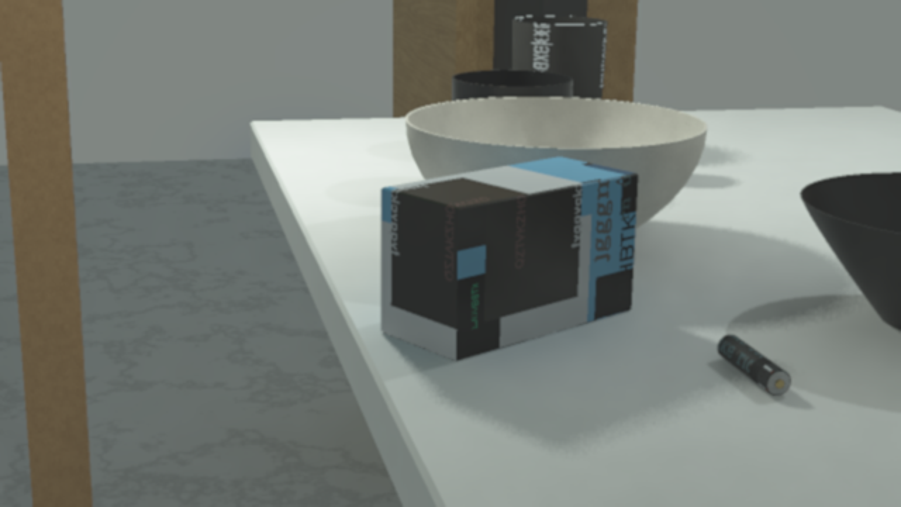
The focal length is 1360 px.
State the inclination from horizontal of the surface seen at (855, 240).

57°

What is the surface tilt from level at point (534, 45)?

89°

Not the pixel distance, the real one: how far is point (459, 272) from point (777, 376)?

129 mm

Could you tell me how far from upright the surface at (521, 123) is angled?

16°

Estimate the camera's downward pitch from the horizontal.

15°

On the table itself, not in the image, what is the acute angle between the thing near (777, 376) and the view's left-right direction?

76°

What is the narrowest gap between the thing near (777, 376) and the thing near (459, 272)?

65 mm

